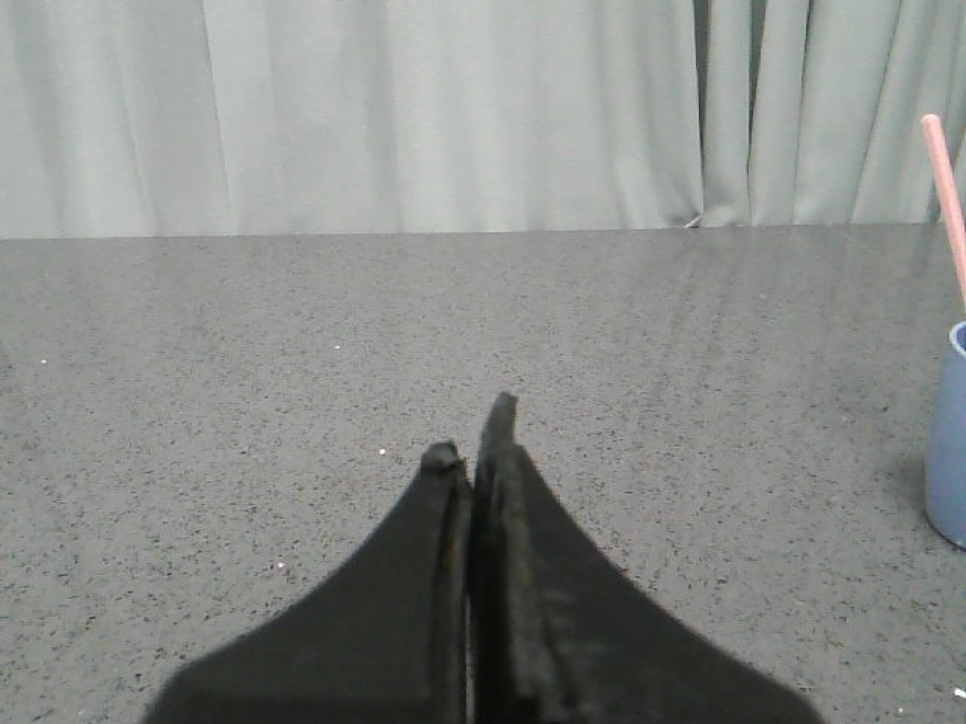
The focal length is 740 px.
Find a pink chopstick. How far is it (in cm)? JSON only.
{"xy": [930, 121], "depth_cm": 37.8}
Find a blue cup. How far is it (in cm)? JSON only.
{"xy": [944, 478], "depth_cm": 37.7}
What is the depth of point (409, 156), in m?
0.812
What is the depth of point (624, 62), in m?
0.776
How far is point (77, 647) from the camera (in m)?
0.328
